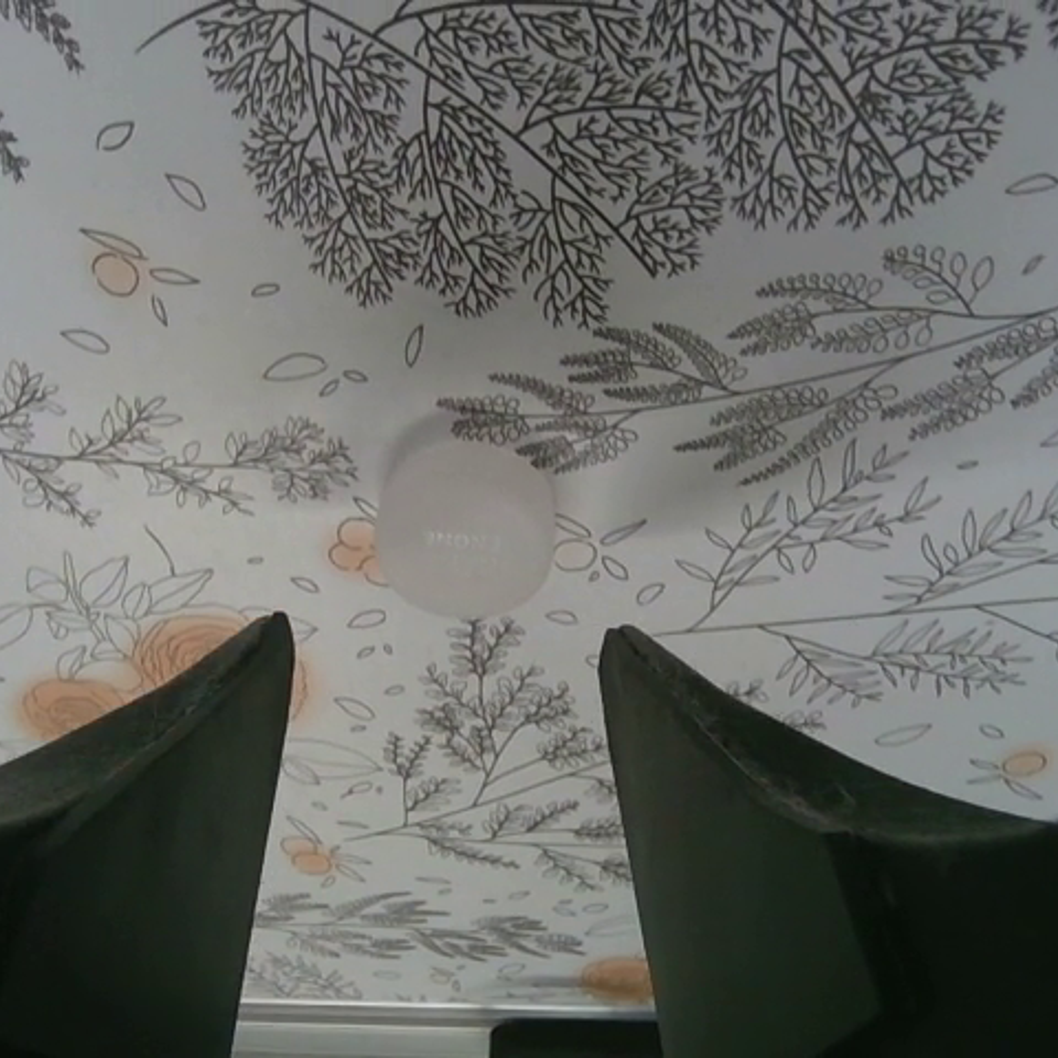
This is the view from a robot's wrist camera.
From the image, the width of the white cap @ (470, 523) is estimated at 0.03 metres.
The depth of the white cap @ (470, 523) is 0.16 metres.
